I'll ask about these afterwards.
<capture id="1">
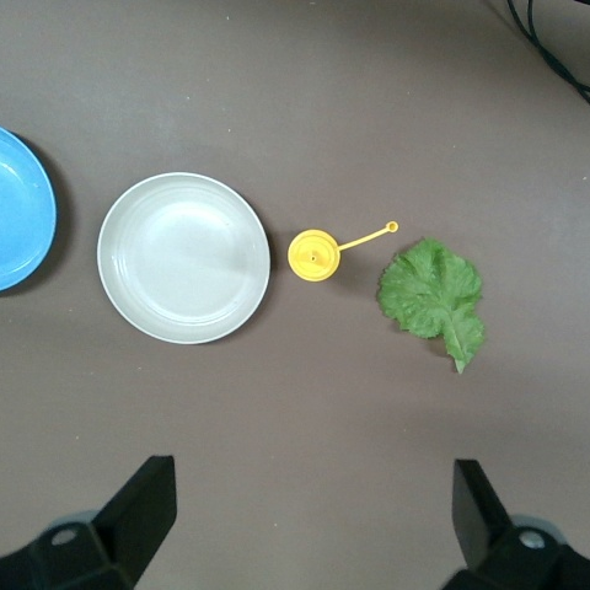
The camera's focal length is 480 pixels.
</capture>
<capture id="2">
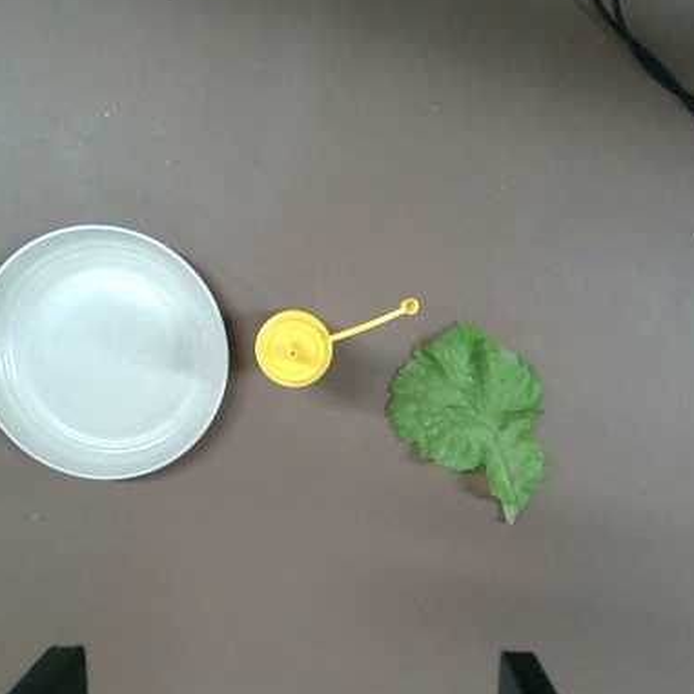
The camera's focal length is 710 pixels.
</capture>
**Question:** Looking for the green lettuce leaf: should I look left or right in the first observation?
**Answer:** Right.

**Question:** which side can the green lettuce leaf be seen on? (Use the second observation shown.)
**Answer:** Right.

